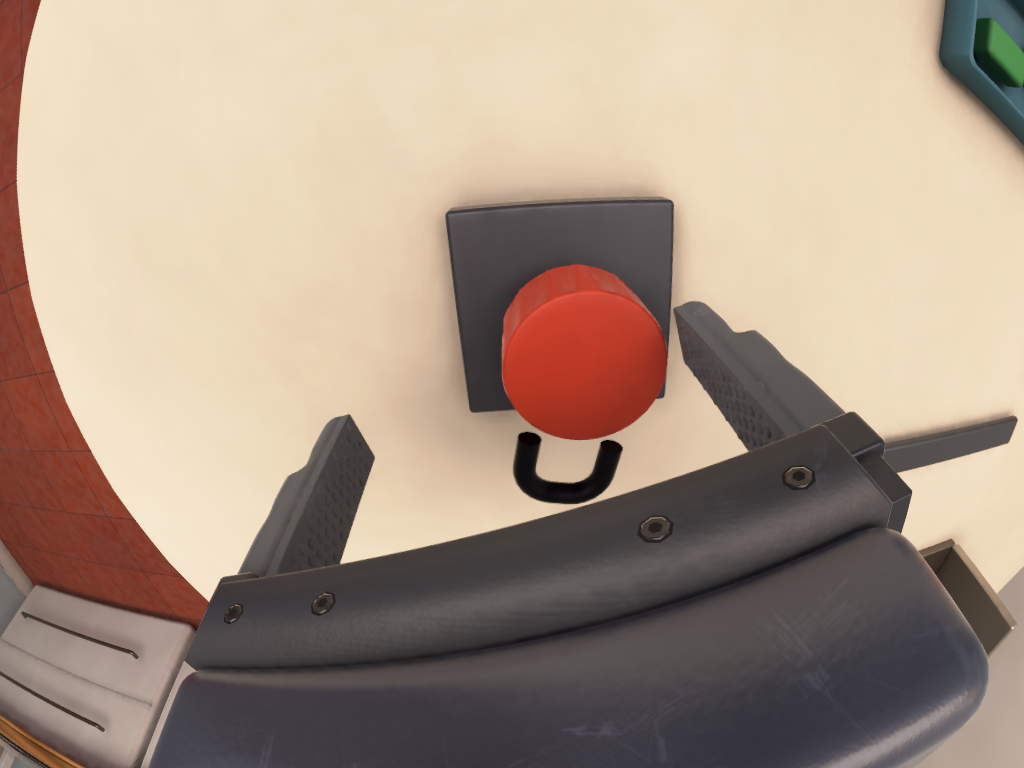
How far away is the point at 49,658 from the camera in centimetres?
124.9

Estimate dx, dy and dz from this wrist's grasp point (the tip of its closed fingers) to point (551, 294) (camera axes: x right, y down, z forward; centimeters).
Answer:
(1.1, -2.7, -1.6)

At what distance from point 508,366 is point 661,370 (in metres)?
0.05

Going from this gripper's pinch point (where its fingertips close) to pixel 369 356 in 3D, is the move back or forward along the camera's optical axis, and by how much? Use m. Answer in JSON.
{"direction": "forward", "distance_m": 0.067}

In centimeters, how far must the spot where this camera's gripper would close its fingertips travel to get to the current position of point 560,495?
4.2

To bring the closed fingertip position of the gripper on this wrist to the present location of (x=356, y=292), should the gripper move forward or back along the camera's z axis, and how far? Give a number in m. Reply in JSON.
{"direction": "forward", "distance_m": 0.052}

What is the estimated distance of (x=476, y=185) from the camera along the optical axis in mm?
188

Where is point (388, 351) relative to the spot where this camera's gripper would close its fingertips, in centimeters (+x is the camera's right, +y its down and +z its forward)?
(-5.8, -1.6, 6.6)

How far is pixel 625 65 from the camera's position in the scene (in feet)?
0.54

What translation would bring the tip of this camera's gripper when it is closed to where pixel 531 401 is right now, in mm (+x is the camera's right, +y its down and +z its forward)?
(6, 4, -4)

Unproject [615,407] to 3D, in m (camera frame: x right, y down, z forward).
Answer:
(0.033, 0.008, 0.154)

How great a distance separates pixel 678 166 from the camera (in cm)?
18.3

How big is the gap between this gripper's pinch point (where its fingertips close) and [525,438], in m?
0.02

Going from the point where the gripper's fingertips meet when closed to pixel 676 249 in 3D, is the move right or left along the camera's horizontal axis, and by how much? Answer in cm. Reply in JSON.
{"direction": "right", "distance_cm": 7.2}

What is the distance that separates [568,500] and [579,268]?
8.0 centimetres

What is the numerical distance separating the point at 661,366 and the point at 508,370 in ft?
0.16

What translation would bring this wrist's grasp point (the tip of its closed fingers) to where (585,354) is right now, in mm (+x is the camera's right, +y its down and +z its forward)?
(22, -10, -11)

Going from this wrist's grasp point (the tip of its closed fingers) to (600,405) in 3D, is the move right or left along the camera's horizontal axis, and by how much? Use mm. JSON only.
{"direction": "right", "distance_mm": 28}

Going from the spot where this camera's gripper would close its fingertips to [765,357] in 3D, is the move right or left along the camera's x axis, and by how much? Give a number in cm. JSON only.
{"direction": "right", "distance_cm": 5.9}

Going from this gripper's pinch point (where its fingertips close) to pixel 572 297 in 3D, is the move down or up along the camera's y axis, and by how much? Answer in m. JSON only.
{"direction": "up", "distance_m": 0.026}
